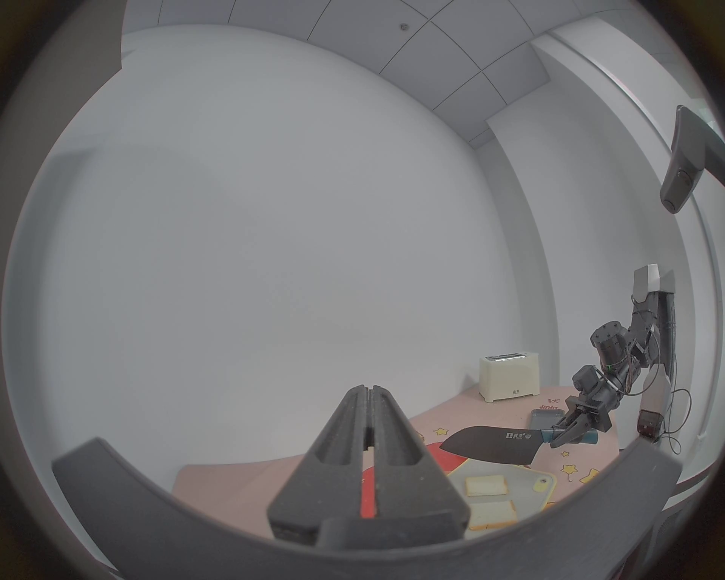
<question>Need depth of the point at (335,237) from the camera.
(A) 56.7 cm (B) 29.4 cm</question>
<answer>(A)</answer>
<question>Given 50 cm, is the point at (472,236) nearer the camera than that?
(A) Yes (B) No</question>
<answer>(B)</answer>
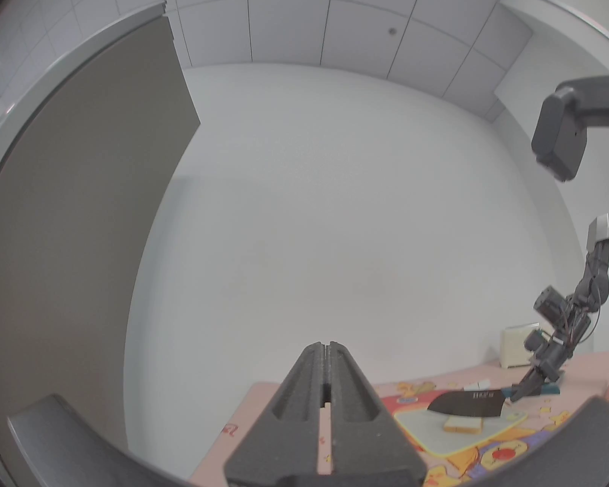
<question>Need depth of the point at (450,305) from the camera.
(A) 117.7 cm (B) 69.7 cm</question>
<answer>(B)</answer>
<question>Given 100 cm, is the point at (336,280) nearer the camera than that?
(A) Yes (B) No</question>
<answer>(A)</answer>
